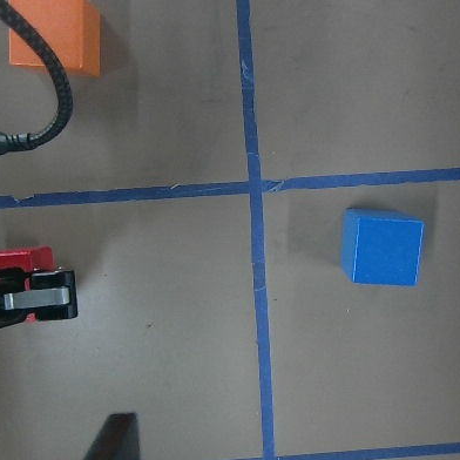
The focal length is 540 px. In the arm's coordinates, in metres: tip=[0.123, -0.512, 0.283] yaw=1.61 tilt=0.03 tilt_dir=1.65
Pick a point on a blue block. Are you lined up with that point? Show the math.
Blue block: at (381, 242)
Where the gripper would land: (266, 265)
Offset right in the picture: about 0.082 m
Offset up in the picture: about 0.024 m
Picture right, in the arm's axes = (cos(yaw), sin(yaw)) = (cos(1.61), sin(1.61)) = (-0.039, 0.999)
Picture up, in the arm's axes = (-sin(yaw), cos(yaw)) = (-0.999, -0.039)
Move = offset right * picture right + offset up * picture up = 0.082 * (-0.039, 0.999) + 0.024 * (-0.999, -0.039) = (-0.027, 0.081) m
Goal = tip + move = (0.123, -0.512) + (-0.027, 0.081) = (0.096, -0.431) m
Length of the move = sqrt((-0.027)^2 + 0.081^2) = 0.085 m
Lined up (within 0.02 m)? 0.085 >= 0.02, so no
